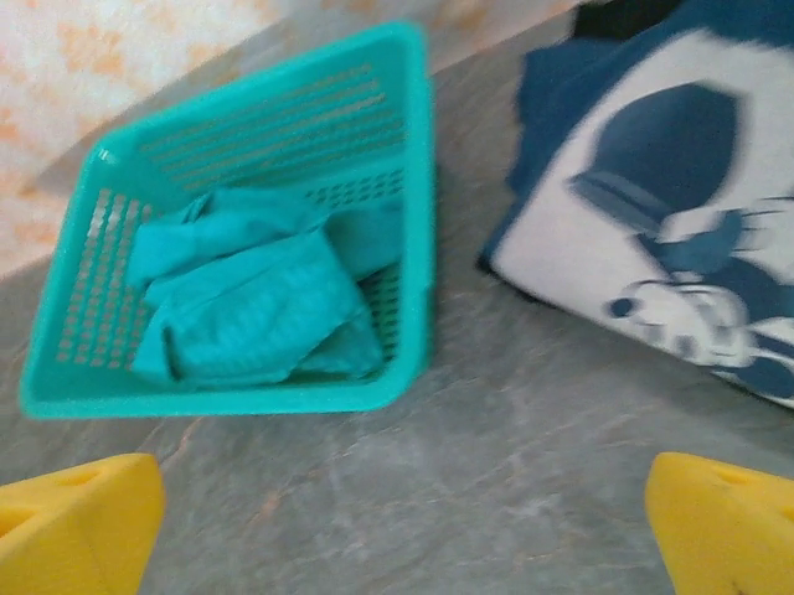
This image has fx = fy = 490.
Must the end effector translate rightward to align with the navy t-shirt located at (x=670, y=211)? (yes/no)

Yes

Compute the distance along the gripper's forward axis from the finger tips to the navy t-shirt located at (x=670, y=211). Reply in plain English.

It's 13.3 centimeters.

